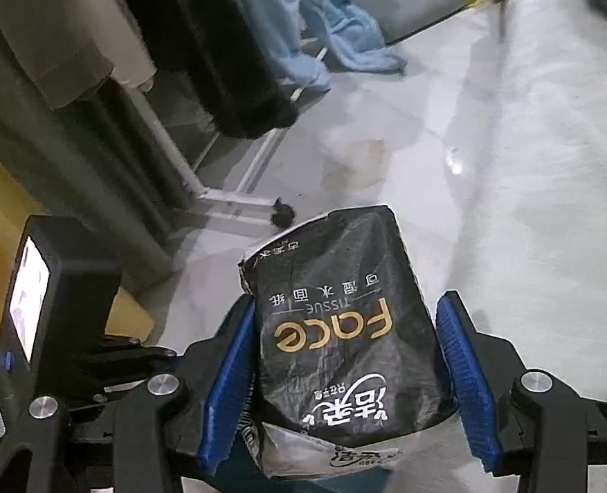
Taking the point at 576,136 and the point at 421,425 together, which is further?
the point at 576,136

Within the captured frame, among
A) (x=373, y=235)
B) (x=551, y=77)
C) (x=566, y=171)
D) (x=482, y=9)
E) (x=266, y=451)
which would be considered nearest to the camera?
(x=266, y=451)

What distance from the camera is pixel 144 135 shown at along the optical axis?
77.0 centimetres

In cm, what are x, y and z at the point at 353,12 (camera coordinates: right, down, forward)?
(13.7, -68.9, 111.4)

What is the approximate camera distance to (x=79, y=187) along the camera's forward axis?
637 mm

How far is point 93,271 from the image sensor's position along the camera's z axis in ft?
0.490

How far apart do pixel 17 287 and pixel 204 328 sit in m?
0.638

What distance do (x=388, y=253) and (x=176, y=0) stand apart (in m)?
0.465

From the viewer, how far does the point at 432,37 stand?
1102 millimetres

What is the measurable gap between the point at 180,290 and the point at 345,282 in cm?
79.4

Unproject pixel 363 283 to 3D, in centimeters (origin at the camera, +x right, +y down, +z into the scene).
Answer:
(1.6, 1.0, 11.2)

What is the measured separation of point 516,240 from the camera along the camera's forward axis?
0.226 meters

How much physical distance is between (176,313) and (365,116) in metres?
0.624

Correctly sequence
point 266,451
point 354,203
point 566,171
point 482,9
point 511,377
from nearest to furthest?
point 511,377, point 266,451, point 566,171, point 354,203, point 482,9

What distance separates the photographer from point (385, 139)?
916 mm

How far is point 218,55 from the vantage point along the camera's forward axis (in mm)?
490

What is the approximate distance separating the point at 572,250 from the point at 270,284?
0.174 meters

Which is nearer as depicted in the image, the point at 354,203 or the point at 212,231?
the point at 354,203

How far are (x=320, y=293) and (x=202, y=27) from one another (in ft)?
1.519

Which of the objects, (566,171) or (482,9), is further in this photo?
(482,9)

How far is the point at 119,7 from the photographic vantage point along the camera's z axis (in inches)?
16.97

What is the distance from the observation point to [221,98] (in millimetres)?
542

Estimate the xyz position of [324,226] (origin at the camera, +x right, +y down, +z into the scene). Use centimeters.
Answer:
(0.6, -0.6, 12.8)
